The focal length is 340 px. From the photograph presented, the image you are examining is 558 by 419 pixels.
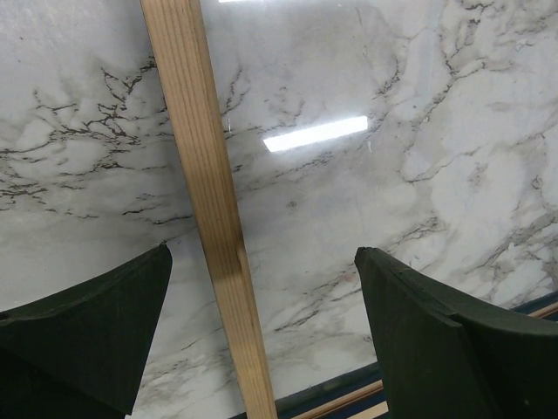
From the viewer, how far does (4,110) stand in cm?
12.1

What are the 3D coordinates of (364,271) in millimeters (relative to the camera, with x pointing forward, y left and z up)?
(143, -35, -24)

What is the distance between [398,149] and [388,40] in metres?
0.055

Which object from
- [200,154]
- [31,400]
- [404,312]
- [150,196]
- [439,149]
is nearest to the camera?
[31,400]

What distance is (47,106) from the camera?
124 millimetres

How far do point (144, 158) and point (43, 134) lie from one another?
3.6cm

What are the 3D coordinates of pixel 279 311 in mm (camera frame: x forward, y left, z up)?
(206, 1, -59)

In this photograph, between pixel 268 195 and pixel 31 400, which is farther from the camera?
pixel 268 195

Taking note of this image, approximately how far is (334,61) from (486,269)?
20.6 cm

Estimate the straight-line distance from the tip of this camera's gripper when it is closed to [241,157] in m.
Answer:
0.047

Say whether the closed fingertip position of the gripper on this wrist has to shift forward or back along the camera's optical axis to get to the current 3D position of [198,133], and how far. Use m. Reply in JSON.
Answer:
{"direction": "back", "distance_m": 0.026}

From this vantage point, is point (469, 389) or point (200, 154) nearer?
point (469, 389)

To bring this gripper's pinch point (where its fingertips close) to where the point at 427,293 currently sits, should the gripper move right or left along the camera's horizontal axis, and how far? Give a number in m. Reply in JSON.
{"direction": "right", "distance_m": 0.046}

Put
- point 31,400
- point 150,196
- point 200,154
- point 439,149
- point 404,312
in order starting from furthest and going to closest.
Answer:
1. point 439,149
2. point 150,196
3. point 200,154
4. point 404,312
5. point 31,400

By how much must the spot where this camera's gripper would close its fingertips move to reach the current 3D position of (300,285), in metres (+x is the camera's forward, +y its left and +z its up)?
(0.054, -0.018, -0.023)

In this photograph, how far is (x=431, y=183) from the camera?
0.205 meters

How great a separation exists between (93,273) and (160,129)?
74 millimetres

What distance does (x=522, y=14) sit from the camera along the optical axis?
0.178m

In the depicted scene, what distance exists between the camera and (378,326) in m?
0.123

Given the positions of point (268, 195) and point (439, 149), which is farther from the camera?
point (439, 149)

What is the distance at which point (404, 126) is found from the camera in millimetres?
181

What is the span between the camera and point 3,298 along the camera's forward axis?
0.483 feet

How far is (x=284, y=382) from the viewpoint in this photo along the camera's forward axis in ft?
0.773

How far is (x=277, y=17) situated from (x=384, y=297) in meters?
0.117

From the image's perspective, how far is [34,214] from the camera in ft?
0.452

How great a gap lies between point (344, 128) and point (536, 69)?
127mm

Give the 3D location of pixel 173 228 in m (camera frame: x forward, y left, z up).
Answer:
(0.161, 0.051, -0.007)
